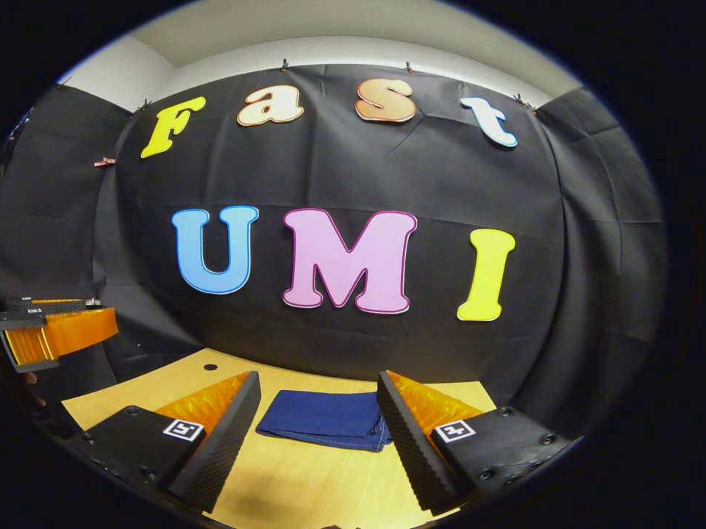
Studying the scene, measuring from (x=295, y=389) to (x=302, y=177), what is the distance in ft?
2.46

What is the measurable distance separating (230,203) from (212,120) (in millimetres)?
499

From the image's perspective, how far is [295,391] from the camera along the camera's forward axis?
1.968 feet

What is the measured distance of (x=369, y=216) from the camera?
62.9 cm

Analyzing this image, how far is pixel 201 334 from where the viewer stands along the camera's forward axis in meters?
0.77

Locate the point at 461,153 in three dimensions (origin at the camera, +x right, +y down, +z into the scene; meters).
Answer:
(0.364, -0.400, 0.621)

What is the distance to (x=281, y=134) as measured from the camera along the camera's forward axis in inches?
25.43

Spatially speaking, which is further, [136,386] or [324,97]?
[324,97]

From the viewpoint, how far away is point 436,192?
62.7 cm

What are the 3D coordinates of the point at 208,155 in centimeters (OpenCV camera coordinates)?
(-51.8, -47.6, 66.7)

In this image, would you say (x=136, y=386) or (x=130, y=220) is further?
(x=130, y=220)

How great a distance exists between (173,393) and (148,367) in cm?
42.7

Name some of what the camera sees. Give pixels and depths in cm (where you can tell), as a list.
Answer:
- dark blue jeans (322, 420): 46.5 cm
- wooden table (299, 486)

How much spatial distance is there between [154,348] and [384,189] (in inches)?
44.99

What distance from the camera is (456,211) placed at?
0.62m

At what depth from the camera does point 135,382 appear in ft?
1.34

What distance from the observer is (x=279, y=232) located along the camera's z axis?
2.119 feet
